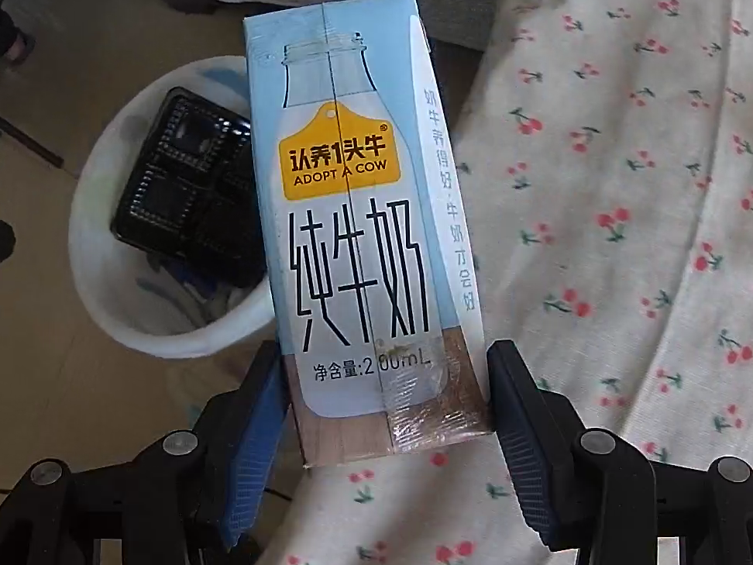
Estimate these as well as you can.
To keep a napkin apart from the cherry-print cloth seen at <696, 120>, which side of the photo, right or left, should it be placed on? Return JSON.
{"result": "left"}
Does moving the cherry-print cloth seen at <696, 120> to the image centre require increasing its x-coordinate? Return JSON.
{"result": "no"}
